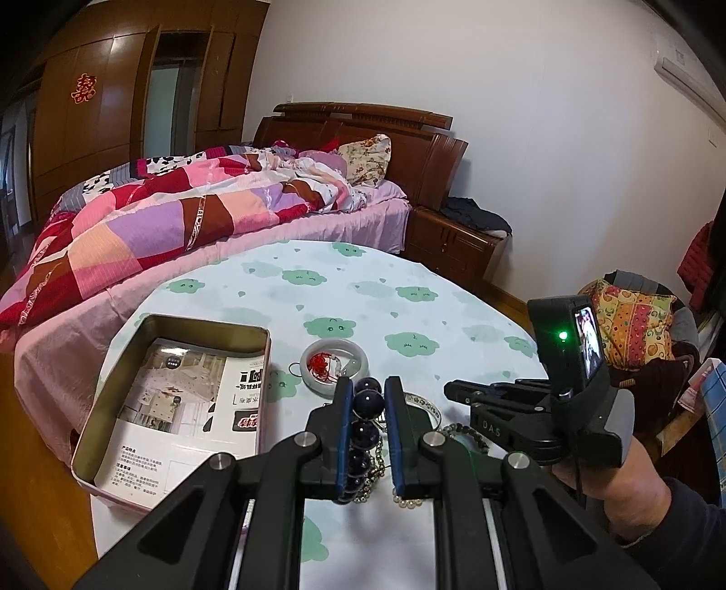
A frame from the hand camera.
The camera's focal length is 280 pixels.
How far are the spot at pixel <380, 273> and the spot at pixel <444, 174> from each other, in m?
Best guess: 1.307 m.
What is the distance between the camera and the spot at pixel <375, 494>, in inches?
I'd say 7.8 in.
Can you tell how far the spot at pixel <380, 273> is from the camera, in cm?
The camera is 48.3 cm from the spot at pixel <380, 273>.
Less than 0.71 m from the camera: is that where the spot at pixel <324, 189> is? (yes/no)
No
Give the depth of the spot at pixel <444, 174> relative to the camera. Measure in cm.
Somewhere near 145.7 cm.
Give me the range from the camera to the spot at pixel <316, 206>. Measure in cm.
114.3 cm or so.
